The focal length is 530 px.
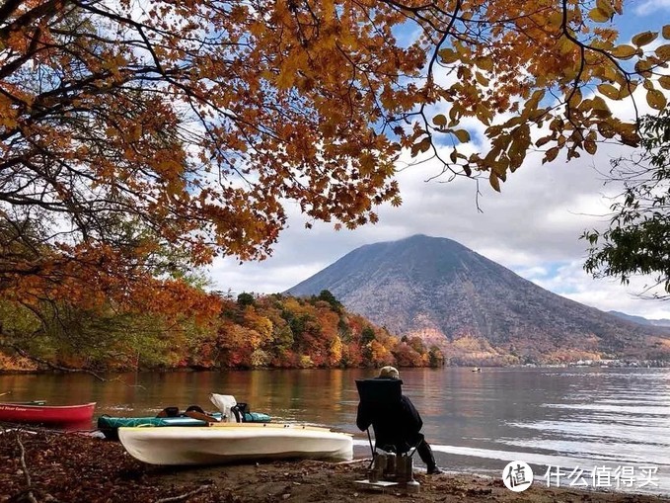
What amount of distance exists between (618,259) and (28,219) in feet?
31.7

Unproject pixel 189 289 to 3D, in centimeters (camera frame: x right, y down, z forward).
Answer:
(-245, 63, 901)

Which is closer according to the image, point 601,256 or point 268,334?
point 601,256

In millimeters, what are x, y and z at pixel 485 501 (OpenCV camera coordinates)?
(1867, 3089, 6611)

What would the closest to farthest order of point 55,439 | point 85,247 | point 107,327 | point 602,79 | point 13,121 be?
1. point 602,79
2. point 13,121
3. point 85,247
4. point 55,439
5. point 107,327

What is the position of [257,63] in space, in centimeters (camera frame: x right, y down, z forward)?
(-84, -202, 575)

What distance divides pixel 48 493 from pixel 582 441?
53.4ft

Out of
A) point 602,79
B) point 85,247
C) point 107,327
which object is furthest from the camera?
point 107,327

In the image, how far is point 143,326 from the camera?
82.0ft

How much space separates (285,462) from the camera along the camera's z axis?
30.4ft

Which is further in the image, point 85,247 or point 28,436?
point 28,436

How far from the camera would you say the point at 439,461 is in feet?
42.1

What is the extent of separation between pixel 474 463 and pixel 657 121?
851cm

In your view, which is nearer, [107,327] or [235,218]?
[235,218]

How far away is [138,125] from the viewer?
241 inches

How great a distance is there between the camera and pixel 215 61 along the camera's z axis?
576 cm

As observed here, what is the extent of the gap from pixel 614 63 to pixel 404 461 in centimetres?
596

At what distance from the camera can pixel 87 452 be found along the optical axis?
9636mm

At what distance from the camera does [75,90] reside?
689 cm

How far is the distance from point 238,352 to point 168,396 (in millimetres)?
37106

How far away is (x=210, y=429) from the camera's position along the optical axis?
8.67m

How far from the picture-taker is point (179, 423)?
9.48 meters

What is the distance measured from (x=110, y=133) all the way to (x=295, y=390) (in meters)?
28.6
